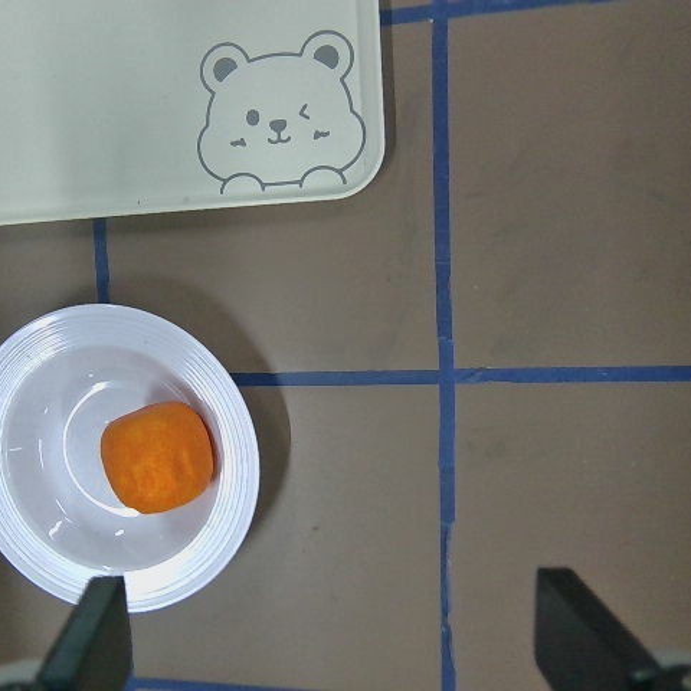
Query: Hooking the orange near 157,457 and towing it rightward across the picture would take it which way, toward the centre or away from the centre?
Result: toward the centre
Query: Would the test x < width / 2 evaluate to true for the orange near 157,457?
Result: yes
